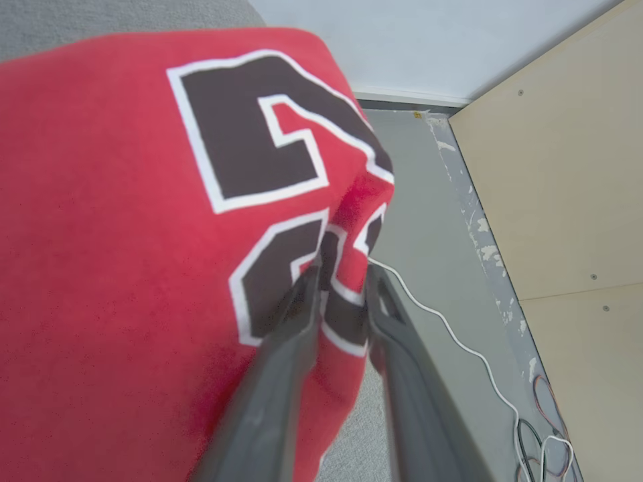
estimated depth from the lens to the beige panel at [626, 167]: 63.7 centimetres
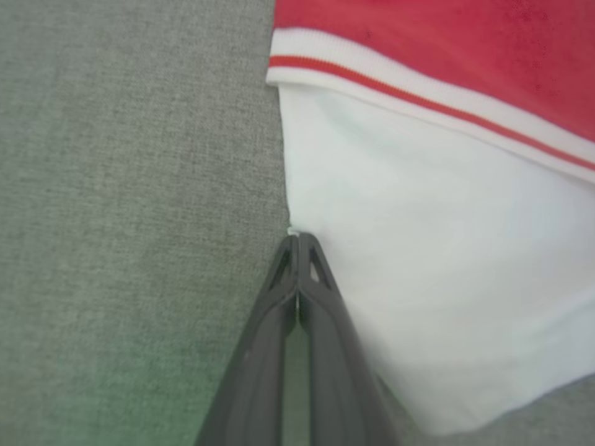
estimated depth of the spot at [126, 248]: 9.1 centimetres
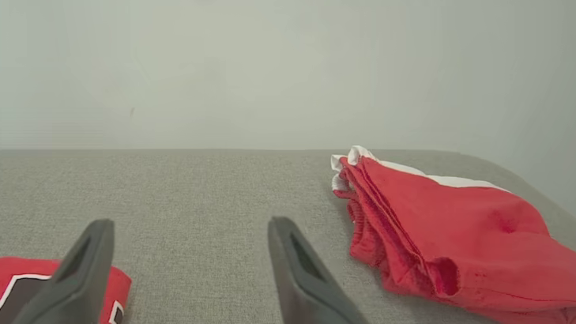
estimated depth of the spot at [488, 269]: 22.3 centimetres
